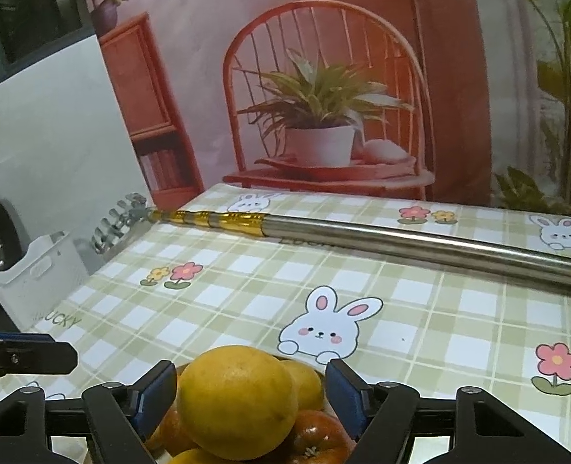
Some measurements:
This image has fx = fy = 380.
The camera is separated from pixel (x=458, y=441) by 2.4 inches.
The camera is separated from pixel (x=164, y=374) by 4.3 inches.
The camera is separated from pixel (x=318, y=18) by 24.1 inches.
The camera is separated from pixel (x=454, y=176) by 26.2 inches.
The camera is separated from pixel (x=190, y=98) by 32.0 inches.
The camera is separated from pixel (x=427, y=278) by 14.1 inches.
